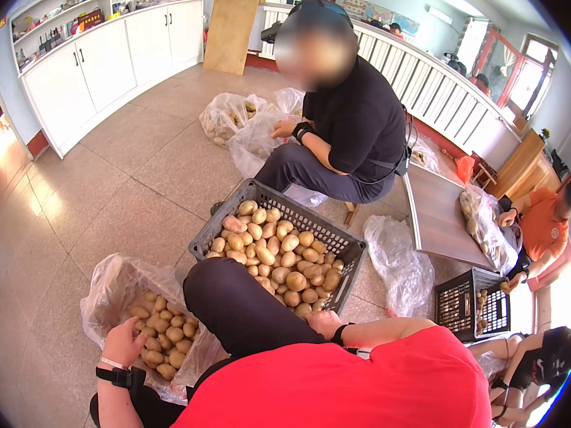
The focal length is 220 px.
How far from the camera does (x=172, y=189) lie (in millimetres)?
1004

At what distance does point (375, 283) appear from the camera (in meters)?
0.916

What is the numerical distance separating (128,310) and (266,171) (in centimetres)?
75.1

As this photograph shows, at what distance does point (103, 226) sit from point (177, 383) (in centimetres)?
83.4

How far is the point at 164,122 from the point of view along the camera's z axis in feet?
4.164

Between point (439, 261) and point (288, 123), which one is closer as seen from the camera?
point (288, 123)

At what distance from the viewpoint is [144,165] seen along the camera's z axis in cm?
105.5

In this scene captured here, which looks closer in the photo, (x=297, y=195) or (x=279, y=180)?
(x=279, y=180)

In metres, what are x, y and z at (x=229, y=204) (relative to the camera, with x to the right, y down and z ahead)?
(-0.183, -0.032, 0.704)

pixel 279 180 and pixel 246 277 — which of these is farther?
pixel 279 180

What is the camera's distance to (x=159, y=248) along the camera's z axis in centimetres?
83.2

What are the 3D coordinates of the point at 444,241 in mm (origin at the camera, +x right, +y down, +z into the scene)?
(704, 116, 778)

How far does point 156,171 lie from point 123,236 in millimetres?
417

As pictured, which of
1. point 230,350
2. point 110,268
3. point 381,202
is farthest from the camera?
point 381,202

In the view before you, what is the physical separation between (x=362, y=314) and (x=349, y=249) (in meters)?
0.329

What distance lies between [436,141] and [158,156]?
2.284m

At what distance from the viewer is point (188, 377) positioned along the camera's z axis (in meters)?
0.459

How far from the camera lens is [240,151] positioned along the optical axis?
3.300 feet

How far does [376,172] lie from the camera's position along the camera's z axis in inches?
28.48

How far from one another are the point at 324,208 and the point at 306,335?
2.434 ft

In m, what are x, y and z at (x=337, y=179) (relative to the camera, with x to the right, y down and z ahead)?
(0.181, -0.118, 0.738)

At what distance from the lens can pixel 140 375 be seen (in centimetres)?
25.9

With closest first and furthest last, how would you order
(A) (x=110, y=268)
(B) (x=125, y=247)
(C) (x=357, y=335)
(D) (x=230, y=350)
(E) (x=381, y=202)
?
(D) (x=230, y=350) < (C) (x=357, y=335) < (A) (x=110, y=268) < (B) (x=125, y=247) < (E) (x=381, y=202)
